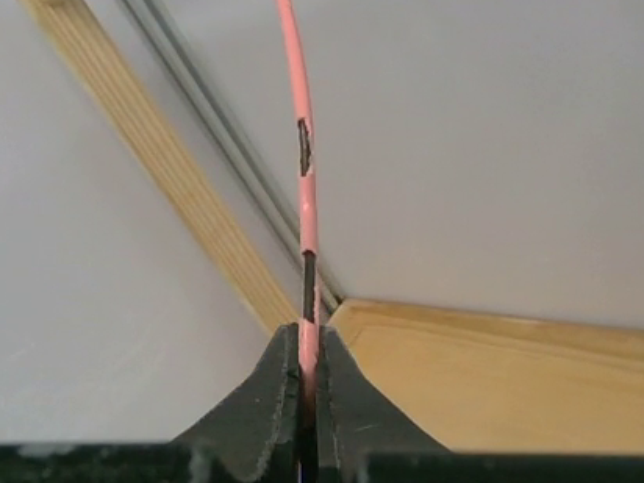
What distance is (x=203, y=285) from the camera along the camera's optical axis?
0.719m

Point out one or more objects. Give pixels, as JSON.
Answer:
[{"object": "wire", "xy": [302, 99]}]

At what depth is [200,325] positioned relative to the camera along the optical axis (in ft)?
2.351

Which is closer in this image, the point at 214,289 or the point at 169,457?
the point at 169,457

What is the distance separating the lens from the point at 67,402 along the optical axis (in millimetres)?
604

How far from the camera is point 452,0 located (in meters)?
0.460

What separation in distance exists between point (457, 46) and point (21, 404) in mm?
507

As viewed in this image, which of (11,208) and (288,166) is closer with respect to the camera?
(11,208)

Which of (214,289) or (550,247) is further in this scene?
(214,289)

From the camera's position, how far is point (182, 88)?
0.680 meters

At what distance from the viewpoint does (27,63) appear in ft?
1.868

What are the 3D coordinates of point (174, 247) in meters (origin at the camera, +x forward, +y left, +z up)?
(0.689, 0.167, -0.008)

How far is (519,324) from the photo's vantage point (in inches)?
26.72

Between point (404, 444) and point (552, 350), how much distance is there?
64.0 centimetres

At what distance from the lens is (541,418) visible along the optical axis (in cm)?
62.1

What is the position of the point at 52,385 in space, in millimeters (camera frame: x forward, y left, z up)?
(592, 267, -142)

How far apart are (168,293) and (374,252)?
9.79 inches

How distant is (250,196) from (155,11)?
0.234 metres
